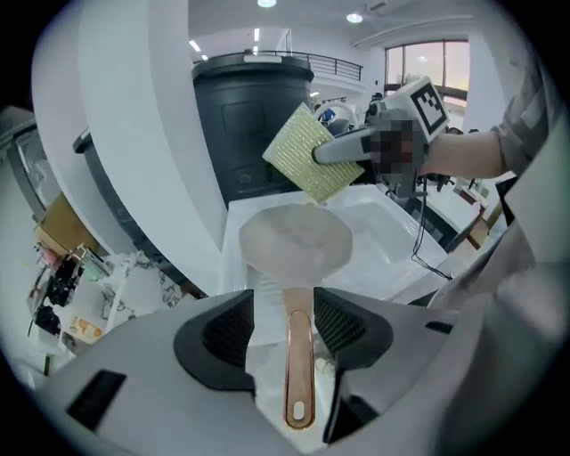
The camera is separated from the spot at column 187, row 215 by 30.2 cm.
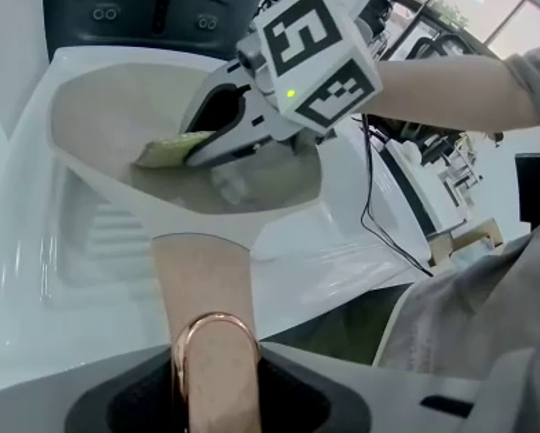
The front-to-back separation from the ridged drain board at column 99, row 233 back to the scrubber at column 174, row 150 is 4.4 cm.
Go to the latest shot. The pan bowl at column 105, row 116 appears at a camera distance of 19.5 cm.
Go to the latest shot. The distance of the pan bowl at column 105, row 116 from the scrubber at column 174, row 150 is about 11.5 cm.
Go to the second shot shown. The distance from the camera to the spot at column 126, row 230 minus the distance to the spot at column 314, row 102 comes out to 2.3 cm.
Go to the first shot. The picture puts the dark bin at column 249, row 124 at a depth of 44.1 cm.
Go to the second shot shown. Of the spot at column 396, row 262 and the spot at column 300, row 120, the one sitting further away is the spot at column 396, row 262.
